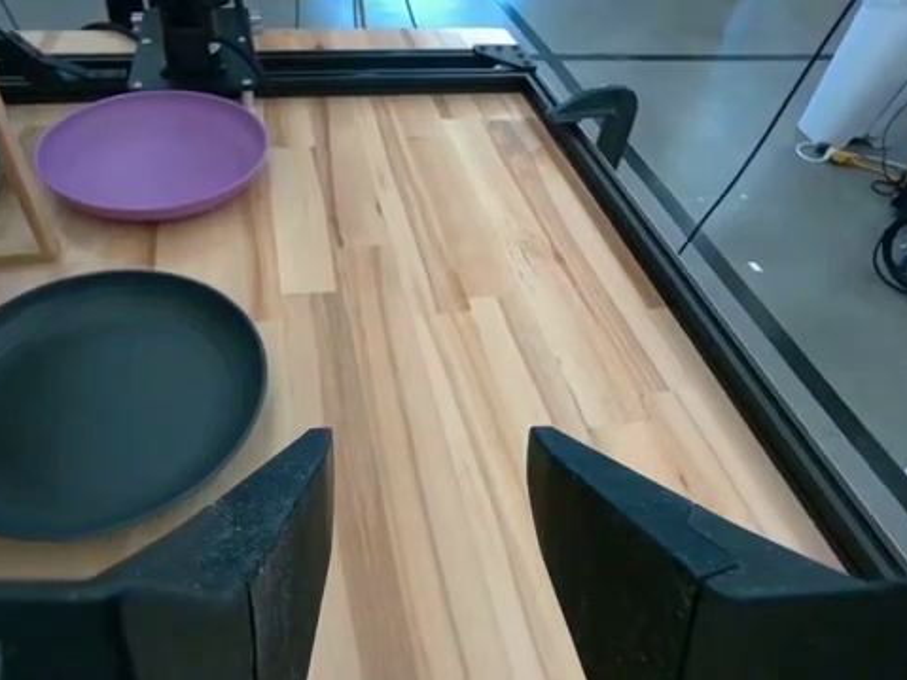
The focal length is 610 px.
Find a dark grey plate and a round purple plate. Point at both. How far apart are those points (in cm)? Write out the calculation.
Dark grey plate: pixel (88, 400), depth: about 37.3 cm
Round purple plate: pixel (154, 154), depth: about 56.5 cm
Offset in the image plane: about 21.2 cm
Depth offset = 56.5 - 37.3 = 19.2 cm
Straight-line distance = sqrt(offset in the image plane^2 + depth offset^2) = sqrt(21.2^2 + 19.2^2) = 28.6 cm
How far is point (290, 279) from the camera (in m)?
0.472
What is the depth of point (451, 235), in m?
0.525
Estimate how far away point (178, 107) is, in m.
0.595
